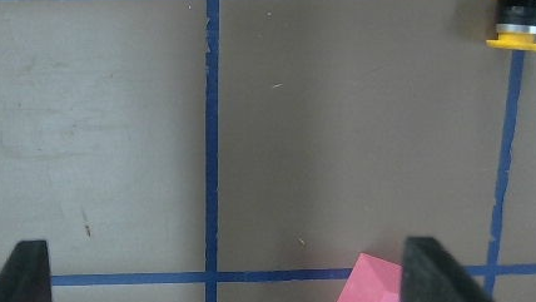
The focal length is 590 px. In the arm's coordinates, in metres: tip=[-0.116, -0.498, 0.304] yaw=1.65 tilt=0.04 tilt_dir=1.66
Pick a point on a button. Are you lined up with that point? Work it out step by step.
Button: at (522, 9)
Where the gripper would land: (191, 78)
Offset right in the picture ≈ 0.238 m
Offset up in the picture ≈ 0.050 m
Picture right, in the arm's axes = (cos(yaw), sin(yaw)) = (cos(1.65), sin(1.65)) = (-0.079, 0.997)
Picture up, in the arm's axes = (-sin(yaw), cos(yaw)) = (-0.997, -0.079)
Move = offset right × picture right + offset up × picture up = 0.238 × (-0.079, 0.997) + 0.050 × (-0.997, -0.079) = (-0.069, 0.233) m
Goal = tip + move = (-0.116, -0.498) + (-0.069, 0.233) = (-0.185, -0.265) m
Distance to move = √((-0.069)² + 0.233²) = 0.243 m
Lined up (within 0.02 m)? 0.243 ≥ 0.02, so no
